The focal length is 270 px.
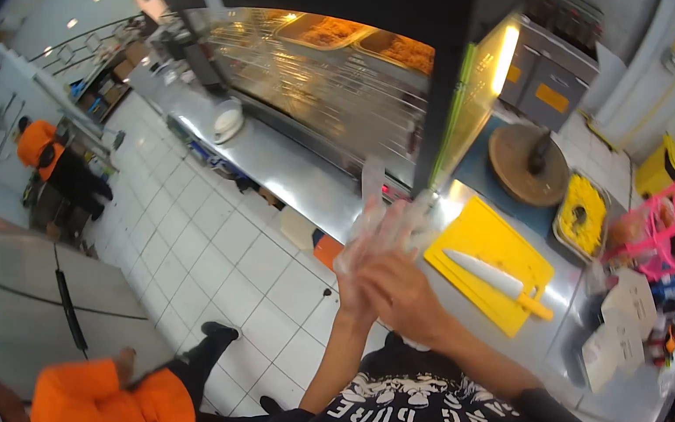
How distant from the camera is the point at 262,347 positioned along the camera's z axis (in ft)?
4.62

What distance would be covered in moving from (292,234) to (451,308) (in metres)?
1.15

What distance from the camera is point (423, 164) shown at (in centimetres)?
47.2

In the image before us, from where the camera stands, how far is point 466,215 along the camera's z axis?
69.5 cm

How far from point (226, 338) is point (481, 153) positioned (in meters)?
1.60

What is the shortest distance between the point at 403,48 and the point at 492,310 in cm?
65.7

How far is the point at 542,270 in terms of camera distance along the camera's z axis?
58.5 centimetres

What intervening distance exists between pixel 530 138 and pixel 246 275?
168.9 centimetres

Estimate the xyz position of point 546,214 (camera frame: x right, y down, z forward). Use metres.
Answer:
(0.640, -0.002, 0.645)

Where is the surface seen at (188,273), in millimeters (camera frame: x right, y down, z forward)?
(-1097, 442, 1717)

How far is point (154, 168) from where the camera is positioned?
2.12m

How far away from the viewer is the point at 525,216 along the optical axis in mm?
663

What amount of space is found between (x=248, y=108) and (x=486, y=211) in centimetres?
90.6

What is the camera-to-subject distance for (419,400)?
27.0cm

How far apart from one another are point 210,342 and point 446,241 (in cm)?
139.2

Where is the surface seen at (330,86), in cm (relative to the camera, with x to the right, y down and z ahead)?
(-2.3, -38.1, 75.9)

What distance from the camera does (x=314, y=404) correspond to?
1.082 feet

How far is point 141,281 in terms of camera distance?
69.70 inches
